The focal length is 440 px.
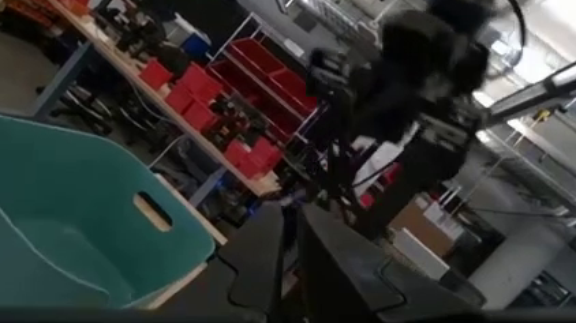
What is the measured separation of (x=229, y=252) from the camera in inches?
3.02

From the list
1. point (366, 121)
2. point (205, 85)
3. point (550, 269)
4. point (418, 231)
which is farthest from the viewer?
point (550, 269)

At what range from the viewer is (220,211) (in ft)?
11.247

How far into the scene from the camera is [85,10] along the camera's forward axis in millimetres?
2823

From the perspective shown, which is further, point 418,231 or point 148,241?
point 418,231

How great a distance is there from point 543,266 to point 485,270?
21.27 inches

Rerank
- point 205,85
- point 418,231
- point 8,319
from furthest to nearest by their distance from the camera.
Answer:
1. point 418,231
2. point 205,85
3. point 8,319

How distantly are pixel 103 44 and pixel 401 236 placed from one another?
83.64 inches

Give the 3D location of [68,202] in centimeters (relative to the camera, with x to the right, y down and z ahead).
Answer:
(-25.8, 4.8, 50.3)

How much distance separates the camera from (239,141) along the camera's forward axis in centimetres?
239.5

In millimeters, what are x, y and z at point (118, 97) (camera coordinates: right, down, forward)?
(-1468, -555, 3699)

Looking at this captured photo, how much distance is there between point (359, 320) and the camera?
67 millimetres

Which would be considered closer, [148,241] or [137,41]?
[148,241]

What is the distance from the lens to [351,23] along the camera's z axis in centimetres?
450.8

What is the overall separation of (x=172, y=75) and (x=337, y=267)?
2596 millimetres

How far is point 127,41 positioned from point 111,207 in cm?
258.7

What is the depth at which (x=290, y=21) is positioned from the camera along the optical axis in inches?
186.33

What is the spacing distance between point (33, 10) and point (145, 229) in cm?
424.2

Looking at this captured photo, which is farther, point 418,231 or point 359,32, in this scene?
point 359,32

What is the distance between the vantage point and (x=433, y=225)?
2.829m

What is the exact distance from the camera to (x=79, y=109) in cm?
334.2

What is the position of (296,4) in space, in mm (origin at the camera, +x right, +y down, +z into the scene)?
(90, -1668, 4660)

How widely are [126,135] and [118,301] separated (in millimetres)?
3286
